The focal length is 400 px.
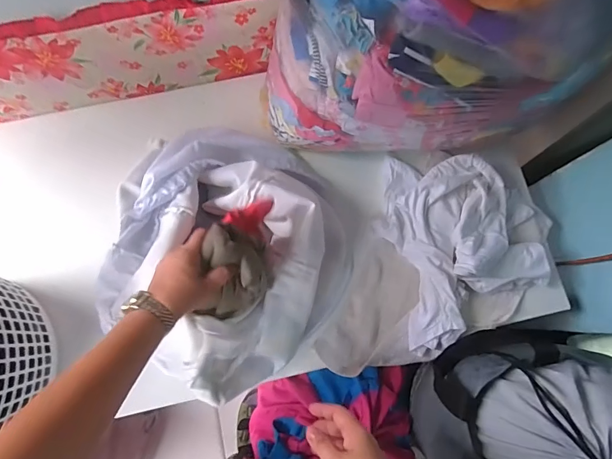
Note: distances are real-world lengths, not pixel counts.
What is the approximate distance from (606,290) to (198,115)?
2.816 feet

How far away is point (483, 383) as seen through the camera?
1.757 ft

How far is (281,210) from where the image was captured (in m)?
0.636

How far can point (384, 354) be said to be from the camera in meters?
0.709

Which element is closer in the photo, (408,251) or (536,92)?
(536,92)

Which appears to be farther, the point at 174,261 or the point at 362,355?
the point at 362,355

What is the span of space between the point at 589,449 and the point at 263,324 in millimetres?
442

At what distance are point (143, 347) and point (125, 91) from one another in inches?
22.14

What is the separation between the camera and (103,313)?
1.902ft

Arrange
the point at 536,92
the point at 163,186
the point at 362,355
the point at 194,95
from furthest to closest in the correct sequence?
the point at 194,95
the point at 362,355
the point at 163,186
the point at 536,92

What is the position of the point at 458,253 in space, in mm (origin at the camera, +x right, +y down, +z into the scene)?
(266, 43, 695)

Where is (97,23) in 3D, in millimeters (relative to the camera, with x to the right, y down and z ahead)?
(-319, -316, 609)

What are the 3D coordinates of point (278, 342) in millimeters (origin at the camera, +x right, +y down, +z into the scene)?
(-45, 184, 644)

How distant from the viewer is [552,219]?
781 millimetres

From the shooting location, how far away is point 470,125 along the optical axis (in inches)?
25.09

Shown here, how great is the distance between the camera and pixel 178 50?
2.306 feet

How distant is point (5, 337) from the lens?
0.543 meters

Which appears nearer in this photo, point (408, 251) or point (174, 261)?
point (174, 261)

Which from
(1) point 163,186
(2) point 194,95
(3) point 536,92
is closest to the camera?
(3) point 536,92

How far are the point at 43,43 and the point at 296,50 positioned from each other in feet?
1.316

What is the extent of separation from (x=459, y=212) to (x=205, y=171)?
45.8 centimetres

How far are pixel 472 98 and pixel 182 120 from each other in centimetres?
59.3

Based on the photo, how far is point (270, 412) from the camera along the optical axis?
862mm
